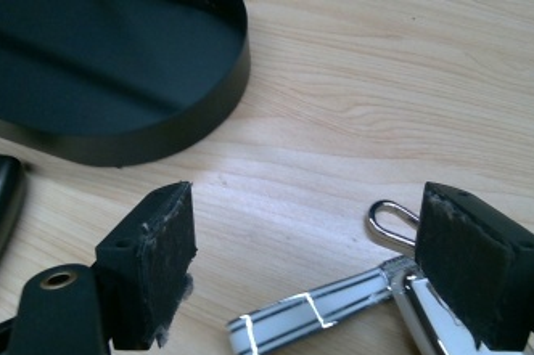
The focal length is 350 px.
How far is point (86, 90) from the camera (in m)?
0.218
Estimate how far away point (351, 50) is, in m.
0.236
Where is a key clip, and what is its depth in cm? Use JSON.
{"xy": [410, 322], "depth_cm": 14.0}
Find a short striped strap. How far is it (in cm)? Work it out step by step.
Position in the image: (303, 315)
Edges: (315, 288), (330, 326)
Apparent size = √((330 - 315)² + (326 - 288)²) = 41 px
Real size ≈ 1.6 cm
Depth = focal length × real size / apparent size = 350 × 1.6 / 41 = 13.7 cm
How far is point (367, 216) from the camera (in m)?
0.180
